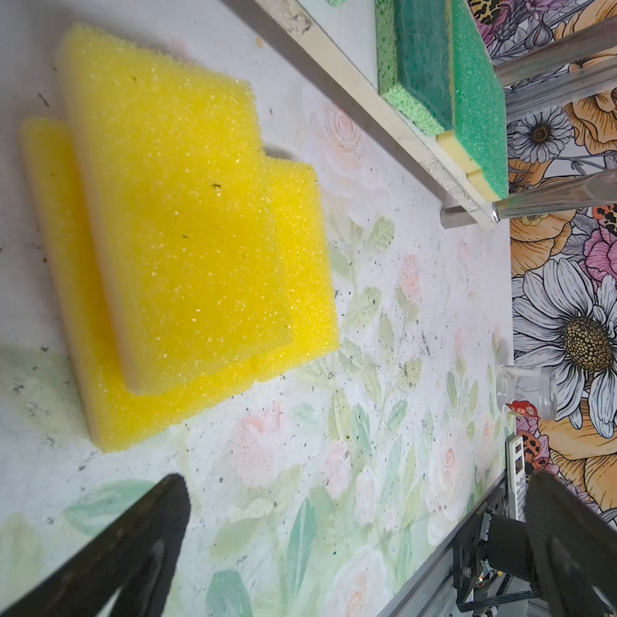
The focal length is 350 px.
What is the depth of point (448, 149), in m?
0.288
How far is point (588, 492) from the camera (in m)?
0.692
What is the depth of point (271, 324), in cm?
16.1
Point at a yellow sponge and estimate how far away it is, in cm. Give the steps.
Location: (167, 140)
Edge pixels: (88, 215), (263, 179)
Apparent size = √((263 - 88)² + (215 - 179)²) = 179 px
Physical size ≈ 6.8 cm
Depth = focal length × physical size / apparent size = 350 × 6.8 / 179 = 13.3 cm
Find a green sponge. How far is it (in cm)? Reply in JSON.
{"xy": [411, 22], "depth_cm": 20.6}
